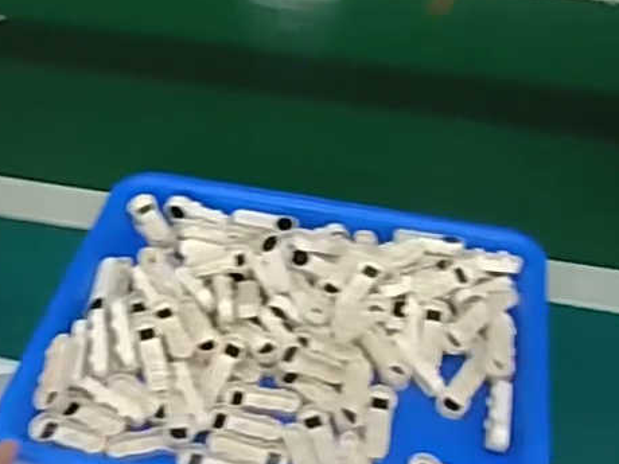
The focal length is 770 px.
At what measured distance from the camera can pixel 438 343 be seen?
524 mm

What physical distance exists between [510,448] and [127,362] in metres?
0.252

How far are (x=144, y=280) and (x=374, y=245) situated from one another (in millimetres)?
173

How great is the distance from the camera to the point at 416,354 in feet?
1.703

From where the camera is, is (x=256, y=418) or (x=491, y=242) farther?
(x=491, y=242)

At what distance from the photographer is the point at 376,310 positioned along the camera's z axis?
1.761ft

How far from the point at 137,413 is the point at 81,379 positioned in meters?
0.044

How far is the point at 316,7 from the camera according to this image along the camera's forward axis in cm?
119.0

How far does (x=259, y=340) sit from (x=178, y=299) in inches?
2.54

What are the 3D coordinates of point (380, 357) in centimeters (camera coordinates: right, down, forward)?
(4.7, 8.4, 51.8)

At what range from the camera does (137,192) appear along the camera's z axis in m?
0.601

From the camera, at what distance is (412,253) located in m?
0.565

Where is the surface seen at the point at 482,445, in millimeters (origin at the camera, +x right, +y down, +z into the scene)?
(108, 134, 486)

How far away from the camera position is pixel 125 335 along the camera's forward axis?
51.7cm

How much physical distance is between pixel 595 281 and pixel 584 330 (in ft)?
0.149

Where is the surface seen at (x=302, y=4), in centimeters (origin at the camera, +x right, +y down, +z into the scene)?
(-1.3, -35.2, 119.0)

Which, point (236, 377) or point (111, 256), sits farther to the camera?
point (111, 256)

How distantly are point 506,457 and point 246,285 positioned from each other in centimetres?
21.0

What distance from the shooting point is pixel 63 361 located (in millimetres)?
503

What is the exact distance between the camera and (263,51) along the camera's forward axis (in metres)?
1.252
